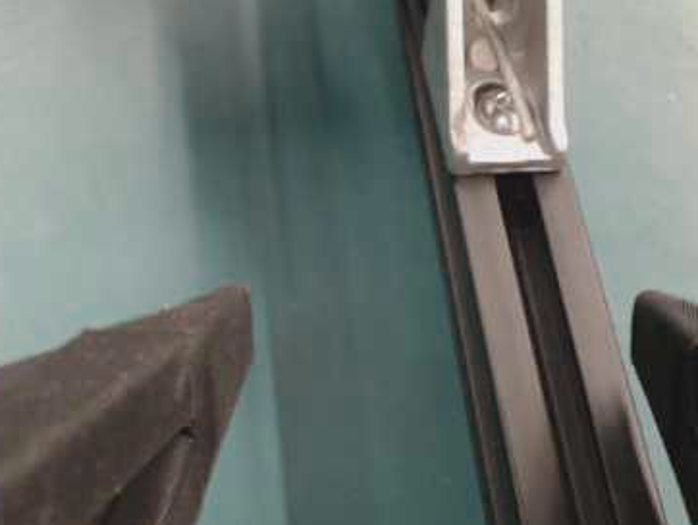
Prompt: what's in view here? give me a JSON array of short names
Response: ["black slotted rail", "silver metal bracket", "screw", "two dark gripper fingers", "teal surface"]

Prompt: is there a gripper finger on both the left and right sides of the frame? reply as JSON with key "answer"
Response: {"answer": "yes"}

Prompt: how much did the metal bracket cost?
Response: Can't tell its price from a photo.

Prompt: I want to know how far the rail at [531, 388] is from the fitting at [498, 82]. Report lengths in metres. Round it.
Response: about 0.06m

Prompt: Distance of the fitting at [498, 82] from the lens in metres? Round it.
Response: about 0.20m

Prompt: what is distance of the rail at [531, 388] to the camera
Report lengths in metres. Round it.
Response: about 0.17m

